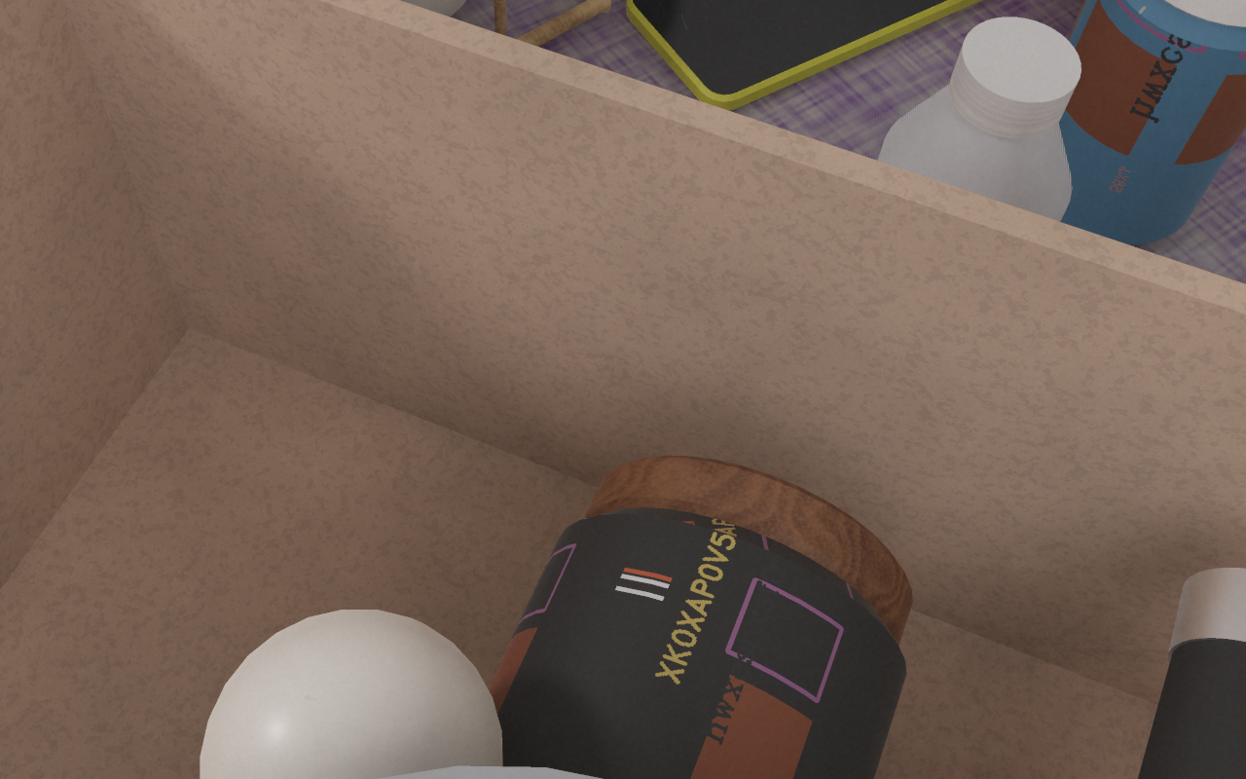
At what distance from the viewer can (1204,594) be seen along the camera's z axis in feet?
0.945

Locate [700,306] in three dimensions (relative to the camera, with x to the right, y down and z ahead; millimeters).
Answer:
(19, -20, 324)

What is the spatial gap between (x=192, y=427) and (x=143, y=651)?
74 millimetres

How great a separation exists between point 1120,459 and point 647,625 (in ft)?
0.381

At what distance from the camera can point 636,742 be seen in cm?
26.8

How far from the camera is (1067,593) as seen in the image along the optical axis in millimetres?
363

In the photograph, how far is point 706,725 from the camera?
0.887 ft

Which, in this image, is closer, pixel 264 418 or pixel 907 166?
pixel 907 166

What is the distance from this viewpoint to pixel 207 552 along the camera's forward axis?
401 mm

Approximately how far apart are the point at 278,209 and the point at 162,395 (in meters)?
0.098

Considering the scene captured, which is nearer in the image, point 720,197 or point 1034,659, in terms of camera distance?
point 720,197

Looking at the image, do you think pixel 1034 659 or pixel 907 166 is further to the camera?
pixel 1034 659

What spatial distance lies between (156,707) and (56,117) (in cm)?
16.1

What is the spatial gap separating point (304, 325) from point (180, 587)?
0.085m

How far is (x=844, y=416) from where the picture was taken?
1.107 feet

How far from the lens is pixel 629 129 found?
0.933ft

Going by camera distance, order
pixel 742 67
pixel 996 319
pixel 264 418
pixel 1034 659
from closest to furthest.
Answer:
pixel 996 319
pixel 1034 659
pixel 264 418
pixel 742 67

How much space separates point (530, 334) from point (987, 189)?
126 millimetres

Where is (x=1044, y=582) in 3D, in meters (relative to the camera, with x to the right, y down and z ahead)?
(0.113, 0.052, 0.363)

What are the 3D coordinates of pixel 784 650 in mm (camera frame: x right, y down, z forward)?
(33, 54, 281)

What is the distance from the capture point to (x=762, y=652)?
279 millimetres

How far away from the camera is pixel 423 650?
250 millimetres

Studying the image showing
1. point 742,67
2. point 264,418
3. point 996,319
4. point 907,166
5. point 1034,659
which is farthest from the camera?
point 742,67
